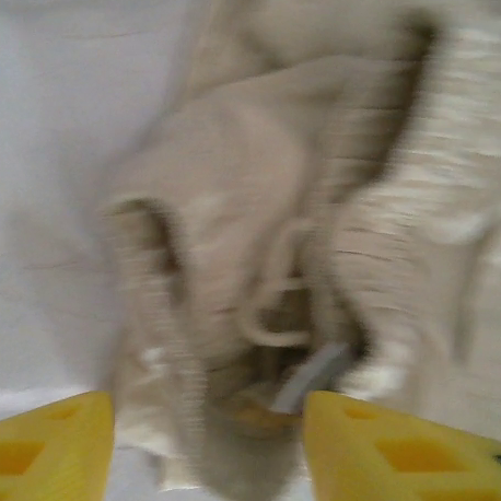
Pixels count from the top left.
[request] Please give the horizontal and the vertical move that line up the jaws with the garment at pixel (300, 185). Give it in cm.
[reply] The offset is 3.6 cm right and 2.3 cm up.
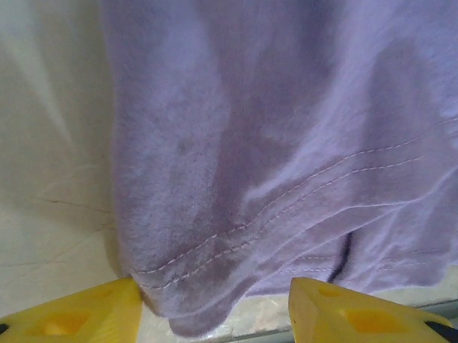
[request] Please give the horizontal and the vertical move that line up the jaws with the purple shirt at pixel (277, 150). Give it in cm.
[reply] The offset is 1.8 cm right and 4.3 cm up.
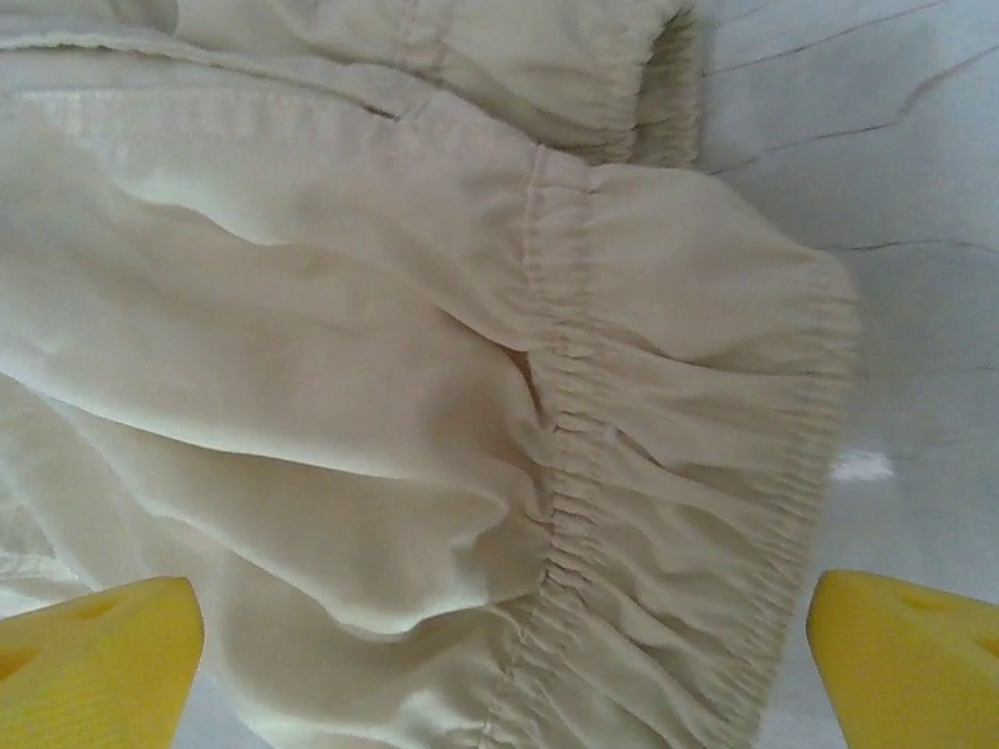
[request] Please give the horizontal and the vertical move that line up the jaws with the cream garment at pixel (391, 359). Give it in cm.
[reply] The offset is 2.1 cm left and 2.4 cm up.
